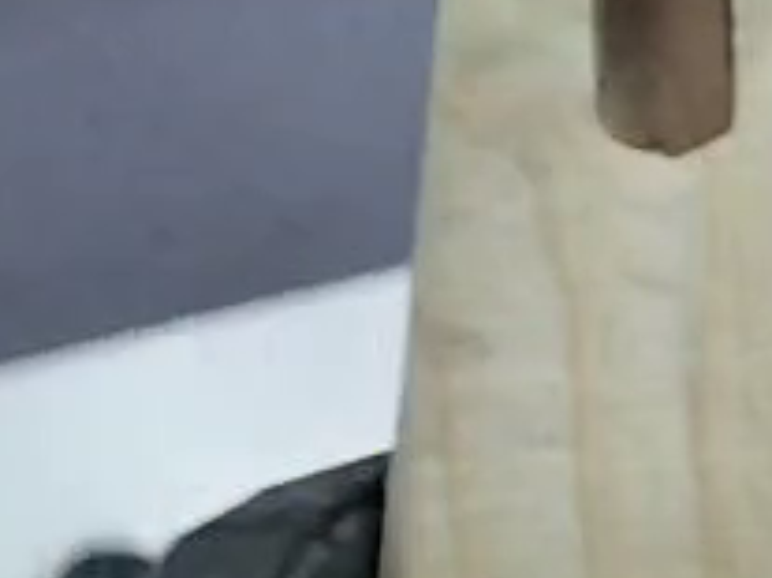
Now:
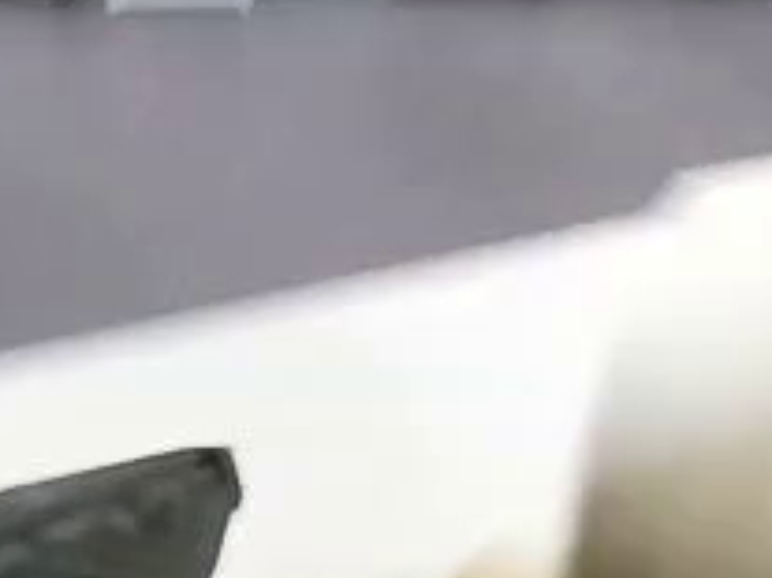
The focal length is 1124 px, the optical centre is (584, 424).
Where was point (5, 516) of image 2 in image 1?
moved
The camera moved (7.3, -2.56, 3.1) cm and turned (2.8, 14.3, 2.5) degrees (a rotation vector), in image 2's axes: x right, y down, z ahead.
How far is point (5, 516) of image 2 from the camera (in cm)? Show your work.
In image 1: it moved, so can't triangulate
Depth by eye ≈ 7.0 cm
